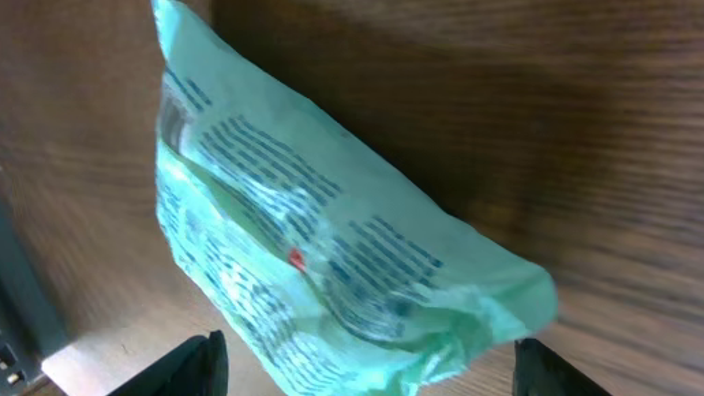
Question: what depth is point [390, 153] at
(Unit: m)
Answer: 0.117 m or so.

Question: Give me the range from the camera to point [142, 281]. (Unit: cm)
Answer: The camera is 26.6 cm from point [142, 281].

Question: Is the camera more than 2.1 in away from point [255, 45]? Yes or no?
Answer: Yes.

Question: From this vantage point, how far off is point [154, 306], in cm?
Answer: It's about 27.0 cm away.

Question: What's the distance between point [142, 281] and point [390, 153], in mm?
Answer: The distance is about 211 mm.

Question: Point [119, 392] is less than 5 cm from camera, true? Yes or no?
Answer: No.

